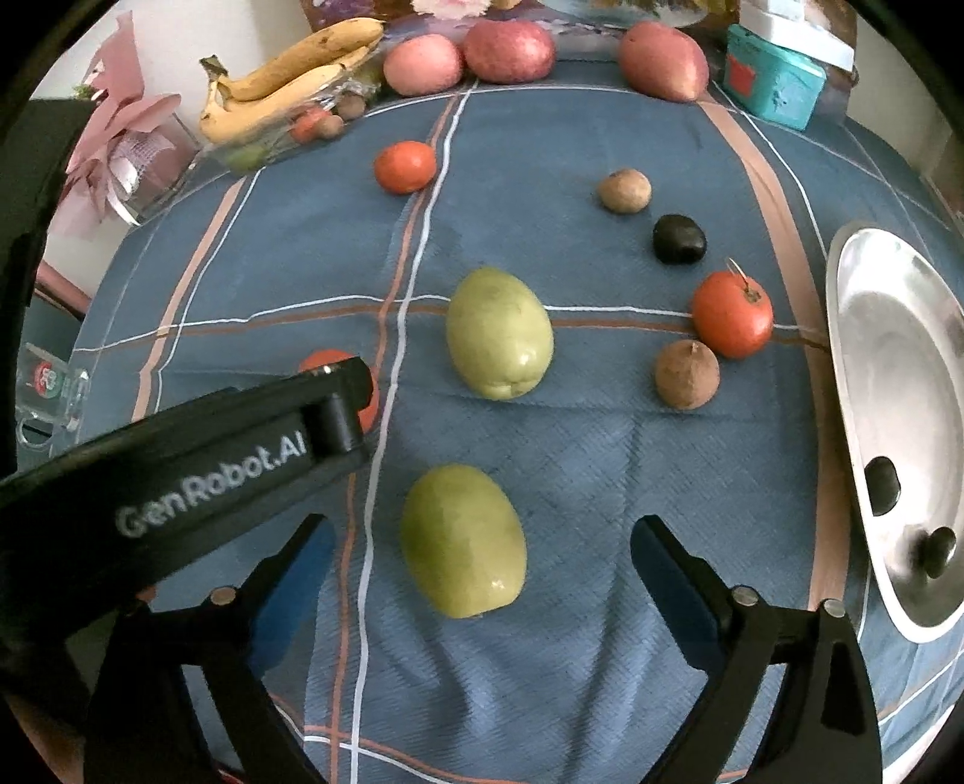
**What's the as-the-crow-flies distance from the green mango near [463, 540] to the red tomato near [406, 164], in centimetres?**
approx 18.7 cm

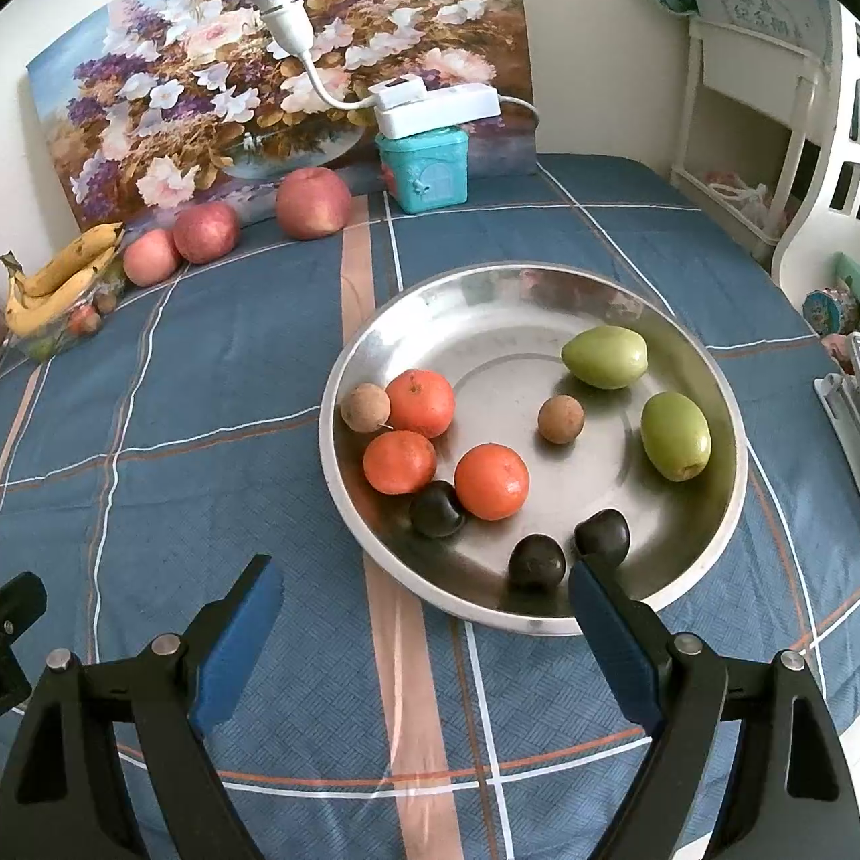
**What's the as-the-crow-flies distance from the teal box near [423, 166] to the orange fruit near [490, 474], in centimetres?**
approx 30.7 cm

